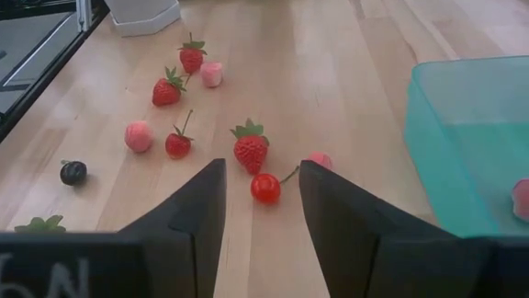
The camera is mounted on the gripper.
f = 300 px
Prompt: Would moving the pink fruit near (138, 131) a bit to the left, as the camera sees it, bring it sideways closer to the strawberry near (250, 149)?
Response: no

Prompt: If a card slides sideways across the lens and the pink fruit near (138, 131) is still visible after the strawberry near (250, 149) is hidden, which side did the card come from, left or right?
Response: right

